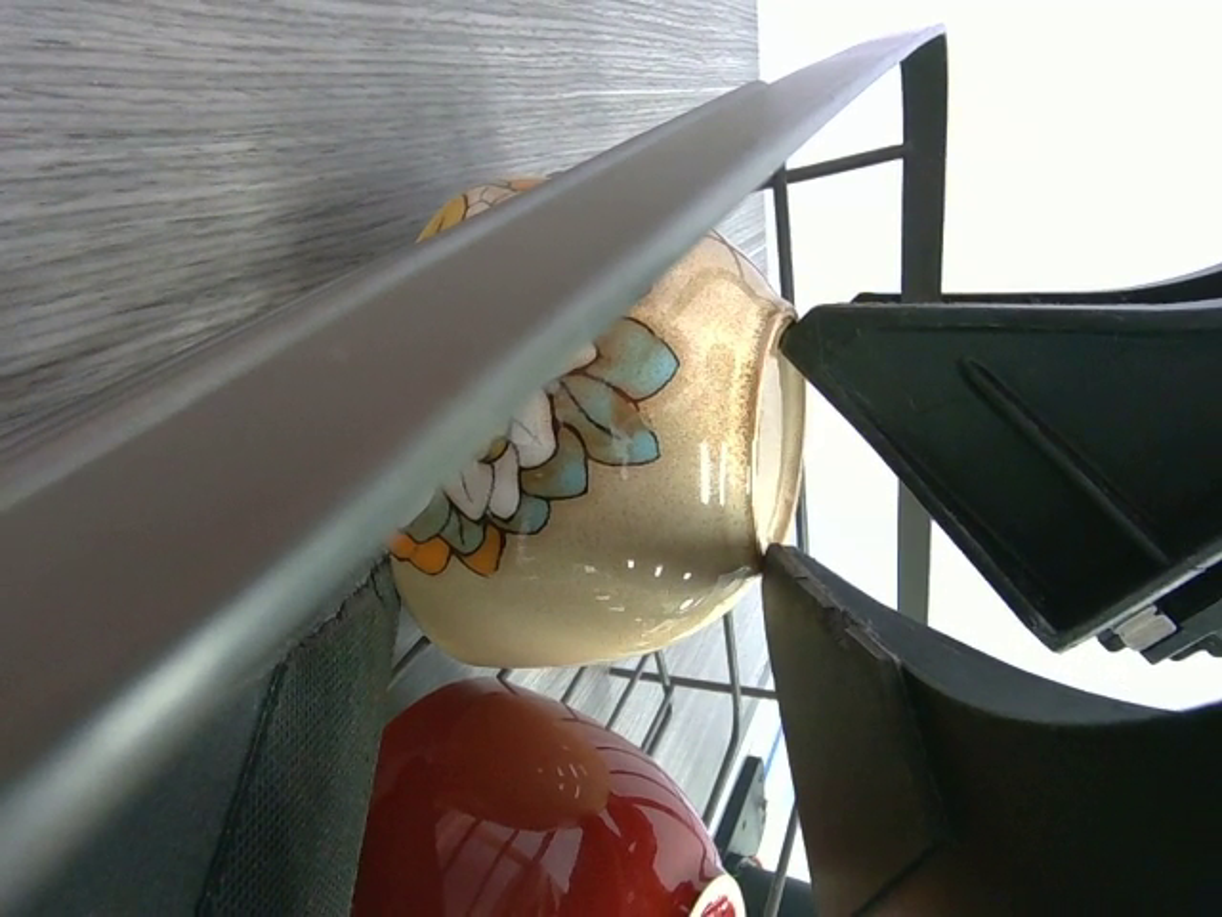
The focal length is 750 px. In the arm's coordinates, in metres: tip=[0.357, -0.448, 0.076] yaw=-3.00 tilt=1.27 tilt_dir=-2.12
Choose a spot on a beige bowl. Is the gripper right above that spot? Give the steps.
Beige bowl: at (613, 524)
Where the gripper would land: (595, 554)
Gap right in the image ~ -0.019 m (measured parallel to the ground, though from here the point appears right of the landing spot)
Gap up in the image ~ 0.009 m
Image right, in the arm's axes = (cos(yaw), sin(yaw)) = (cos(-3.00), sin(-3.00)) = (-0.990, -0.141)
Image up, in the arm's axes = (-sin(yaw), cos(yaw)) = (0.141, -0.990)
Move = gap right * image right + gap up * image up = -0.019 * (-0.990, -0.141) + 0.009 * (0.141, -0.990) = (0.020, -0.006) m
New position = tip + move = (0.357, -0.448) + (0.020, -0.006) = (0.377, -0.454) m
Length of the move = sqrt(0.020**2 + (-0.006)**2) = 0.021 m
Lined up (within 0.02 m)? 0.021 >= 0.02, so no
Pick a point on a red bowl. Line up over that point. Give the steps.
Red bowl: at (516, 807)
Where the gripper would land: (595, 554)
Gap right in the image ~ -0.017 m
Gap up in the image ~ -0.046 m
Image right, in the arm's axes = (cos(yaw), sin(yaw)) = (cos(-3.00), sin(-3.00)) = (-0.990, -0.141)
Image up, in the arm's axes = (-sin(yaw), cos(yaw)) = (0.141, -0.990)
Move = gap right * image right + gap up * image up = -0.017 * (-0.990, -0.141) + (-0.046) * (0.141, -0.990) = (0.010, 0.048) m
New position = tip + move = (0.357, -0.448) + (0.010, 0.048) = (0.367, -0.400) m
Length of the move = sqrt(0.010**2 + 0.048**2) = 0.049 m
Lined up already (within 0.02 m)? 0.049 >= 0.02, so no
